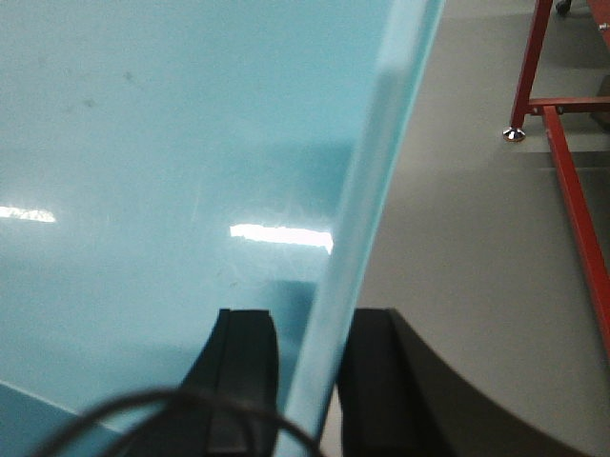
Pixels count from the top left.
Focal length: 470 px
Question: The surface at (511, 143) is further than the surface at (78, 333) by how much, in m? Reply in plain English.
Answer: It's 1.353 m farther away.

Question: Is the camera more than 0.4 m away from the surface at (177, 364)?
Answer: no

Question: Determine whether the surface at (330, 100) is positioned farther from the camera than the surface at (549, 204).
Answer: no

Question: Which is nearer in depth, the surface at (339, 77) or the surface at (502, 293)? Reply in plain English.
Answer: The surface at (339, 77) is nearer.

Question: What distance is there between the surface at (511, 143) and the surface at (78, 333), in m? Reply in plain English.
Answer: 1.583 m or so.

